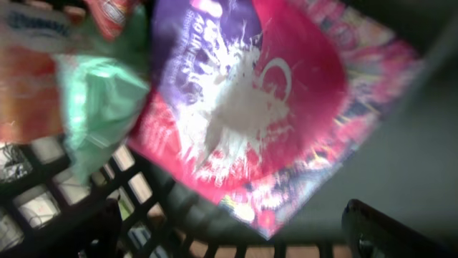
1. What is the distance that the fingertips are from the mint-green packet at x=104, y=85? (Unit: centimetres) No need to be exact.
It measures 10 centimetres.
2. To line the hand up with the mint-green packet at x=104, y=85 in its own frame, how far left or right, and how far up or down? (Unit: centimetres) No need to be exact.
It's 7 centimetres to the left and 4 centimetres up in the gripper's frame.
